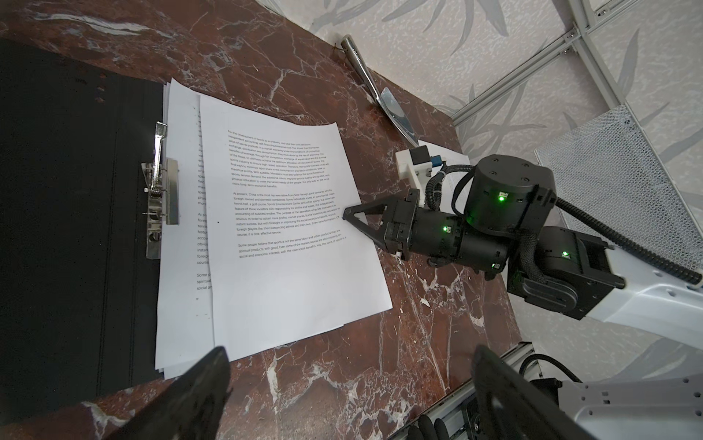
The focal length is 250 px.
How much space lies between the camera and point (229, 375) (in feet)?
0.313

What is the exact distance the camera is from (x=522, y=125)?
30.46 inches

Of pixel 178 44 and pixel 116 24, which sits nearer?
pixel 116 24

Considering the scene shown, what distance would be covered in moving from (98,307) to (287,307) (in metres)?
0.175

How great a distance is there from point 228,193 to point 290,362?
0.691 feet

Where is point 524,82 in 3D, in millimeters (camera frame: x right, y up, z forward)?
(546, 400, 771)

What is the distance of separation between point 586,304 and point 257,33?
1.933 feet

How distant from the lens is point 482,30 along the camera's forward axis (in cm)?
64.2

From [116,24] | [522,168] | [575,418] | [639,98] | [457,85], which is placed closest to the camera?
[522,168]

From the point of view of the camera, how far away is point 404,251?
312mm

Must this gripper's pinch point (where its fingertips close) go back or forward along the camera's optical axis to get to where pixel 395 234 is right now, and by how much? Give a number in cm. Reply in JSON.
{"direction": "forward", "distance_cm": 19.5}

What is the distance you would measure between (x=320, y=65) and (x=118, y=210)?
435 mm

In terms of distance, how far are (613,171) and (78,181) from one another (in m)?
0.986

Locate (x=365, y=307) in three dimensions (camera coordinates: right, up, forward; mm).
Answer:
(24, -130, 392)

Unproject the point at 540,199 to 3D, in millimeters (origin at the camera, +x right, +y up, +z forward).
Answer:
(177, 17, 229)

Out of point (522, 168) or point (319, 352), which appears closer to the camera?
point (522, 168)

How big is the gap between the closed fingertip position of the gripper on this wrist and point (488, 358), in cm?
4.9

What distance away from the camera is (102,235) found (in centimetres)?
23.1

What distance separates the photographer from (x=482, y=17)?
0.610 m

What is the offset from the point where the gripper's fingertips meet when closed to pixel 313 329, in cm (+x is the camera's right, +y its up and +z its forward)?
(-4.8, -8.5, 23.3)

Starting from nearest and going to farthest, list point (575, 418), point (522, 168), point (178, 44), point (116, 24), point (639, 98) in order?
point (522, 168) → point (116, 24) → point (178, 44) → point (575, 418) → point (639, 98)

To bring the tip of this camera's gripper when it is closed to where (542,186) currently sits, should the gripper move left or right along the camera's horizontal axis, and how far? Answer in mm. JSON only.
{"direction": "right", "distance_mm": 174}

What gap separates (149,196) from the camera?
0.857 feet

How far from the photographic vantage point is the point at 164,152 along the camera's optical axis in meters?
0.279

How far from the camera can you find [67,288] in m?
0.207

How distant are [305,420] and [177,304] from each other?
7.48 inches

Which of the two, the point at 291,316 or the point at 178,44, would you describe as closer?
the point at 291,316
